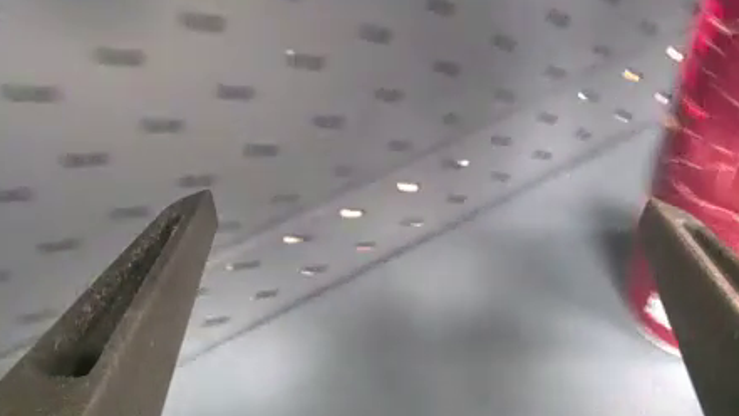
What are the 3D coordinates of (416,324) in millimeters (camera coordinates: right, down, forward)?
(21, 52, 242)

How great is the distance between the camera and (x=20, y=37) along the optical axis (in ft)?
0.463

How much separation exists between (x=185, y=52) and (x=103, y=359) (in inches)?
4.20

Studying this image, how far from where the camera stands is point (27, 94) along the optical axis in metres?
0.150

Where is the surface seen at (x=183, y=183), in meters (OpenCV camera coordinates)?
(-0.063, -0.008, 0.190)

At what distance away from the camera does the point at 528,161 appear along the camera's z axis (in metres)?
0.266

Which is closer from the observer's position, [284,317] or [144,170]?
[144,170]

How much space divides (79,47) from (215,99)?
0.130 ft

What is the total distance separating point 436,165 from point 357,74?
0.208 feet

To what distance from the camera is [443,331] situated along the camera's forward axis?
0.238 m

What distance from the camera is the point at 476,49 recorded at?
0.208 meters

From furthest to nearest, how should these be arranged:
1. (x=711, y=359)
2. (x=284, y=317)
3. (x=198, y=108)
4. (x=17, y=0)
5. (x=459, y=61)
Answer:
(x=284, y=317)
(x=459, y=61)
(x=198, y=108)
(x=17, y=0)
(x=711, y=359)

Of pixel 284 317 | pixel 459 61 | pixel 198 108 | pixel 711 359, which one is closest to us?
pixel 711 359

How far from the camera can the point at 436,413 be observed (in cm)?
21.5

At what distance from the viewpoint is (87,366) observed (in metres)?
0.082

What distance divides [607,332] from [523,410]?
0.050m

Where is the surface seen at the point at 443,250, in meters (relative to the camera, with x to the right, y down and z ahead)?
(0.036, 0.021, 0.265)

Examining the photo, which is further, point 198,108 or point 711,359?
point 198,108

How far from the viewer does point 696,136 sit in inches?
6.05

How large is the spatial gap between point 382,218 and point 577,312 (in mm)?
94

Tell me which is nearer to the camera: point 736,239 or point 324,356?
point 736,239

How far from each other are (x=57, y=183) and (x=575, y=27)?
19.6cm

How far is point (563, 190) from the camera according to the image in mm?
276
